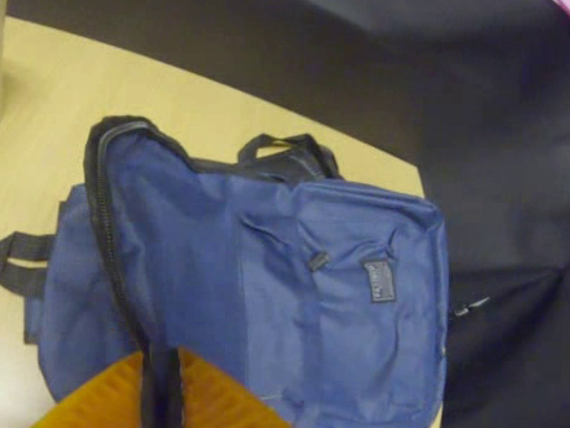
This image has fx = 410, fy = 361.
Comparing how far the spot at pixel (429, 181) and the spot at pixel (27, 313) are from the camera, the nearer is the spot at pixel (27, 313).
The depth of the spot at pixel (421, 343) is 0.36m.
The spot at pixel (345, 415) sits 0.30m from the camera.
